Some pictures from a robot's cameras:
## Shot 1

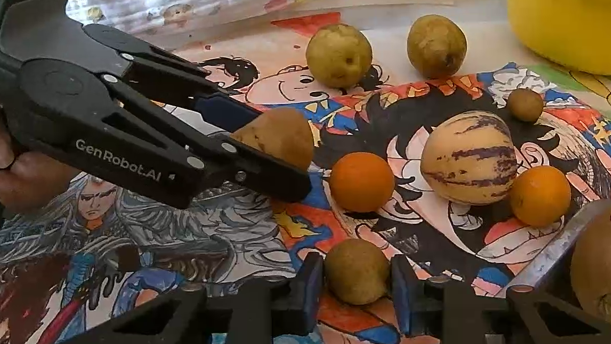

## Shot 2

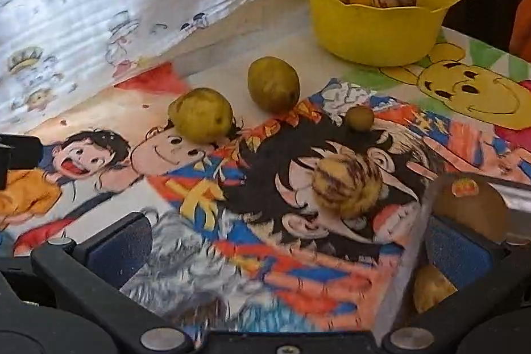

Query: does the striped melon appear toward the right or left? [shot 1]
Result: right
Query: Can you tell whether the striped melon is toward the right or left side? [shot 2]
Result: right
